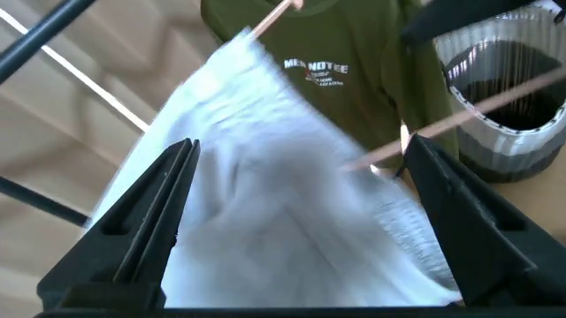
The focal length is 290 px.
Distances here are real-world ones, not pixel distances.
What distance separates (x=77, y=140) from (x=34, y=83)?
113 mm

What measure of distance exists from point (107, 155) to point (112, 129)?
56mm

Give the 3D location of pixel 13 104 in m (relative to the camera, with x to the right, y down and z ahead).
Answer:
(-0.425, -0.088, 0.449)

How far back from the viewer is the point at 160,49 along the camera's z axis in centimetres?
53.7

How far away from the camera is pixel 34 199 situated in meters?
0.424

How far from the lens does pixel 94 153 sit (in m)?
0.547

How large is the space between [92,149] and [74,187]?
3.55 inches

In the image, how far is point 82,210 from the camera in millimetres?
593

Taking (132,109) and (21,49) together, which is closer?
(21,49)

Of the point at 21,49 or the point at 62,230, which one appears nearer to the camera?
the point at 21,49

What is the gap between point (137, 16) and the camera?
49.4cm

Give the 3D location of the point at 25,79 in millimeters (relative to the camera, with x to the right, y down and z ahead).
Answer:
(-402, -127, 443)

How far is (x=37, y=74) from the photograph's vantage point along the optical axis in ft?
1.471

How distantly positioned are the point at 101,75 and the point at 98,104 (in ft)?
0.175

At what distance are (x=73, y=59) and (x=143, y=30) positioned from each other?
0.124 m

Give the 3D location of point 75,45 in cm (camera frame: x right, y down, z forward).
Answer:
(-33.6, -18.8, 46.2)

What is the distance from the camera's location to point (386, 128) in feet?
2.468

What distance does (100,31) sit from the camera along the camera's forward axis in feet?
1.553

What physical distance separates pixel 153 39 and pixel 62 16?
0.146 meters

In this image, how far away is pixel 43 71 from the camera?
451mm

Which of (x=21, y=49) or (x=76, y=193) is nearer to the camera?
(x=21, y=49)
